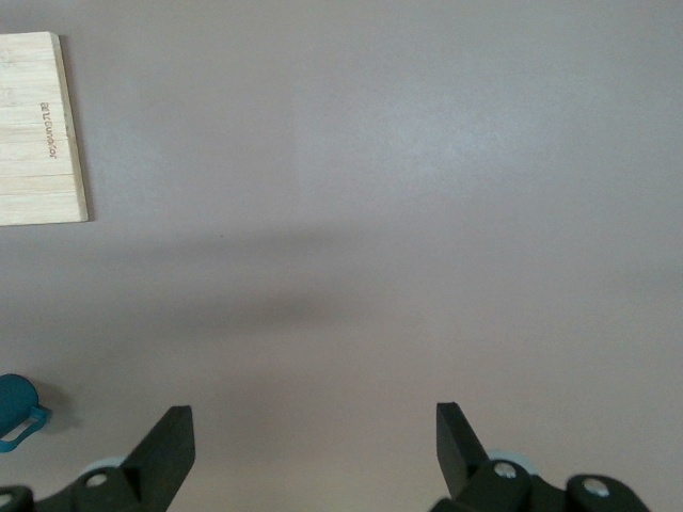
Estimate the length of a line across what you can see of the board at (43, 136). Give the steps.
Real size ≈ 24.0 cm
Edges: (43, 32), (43, 223)
Size in the image = 223 - 32 = 191 px
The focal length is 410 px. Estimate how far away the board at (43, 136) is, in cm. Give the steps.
Distance from the camera = focal length · real size / size in the image = 410 · 24.0 / 191 = 51.5 cm
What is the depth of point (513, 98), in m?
0.505
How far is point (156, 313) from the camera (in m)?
0.583
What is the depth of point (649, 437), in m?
0.573
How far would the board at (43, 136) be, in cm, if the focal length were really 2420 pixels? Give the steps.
Distance from the camera = focal length · real size / size in the image = 2420 · 24.0 / 191 = 304.1 cm
